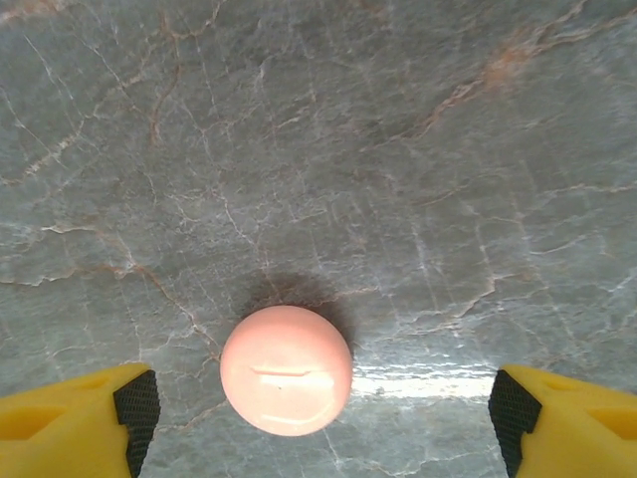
Prompt: Does the extended centerline of the gripper come within 1.7 centimetres of the pink case at pixel [286, 370]?
Response: no

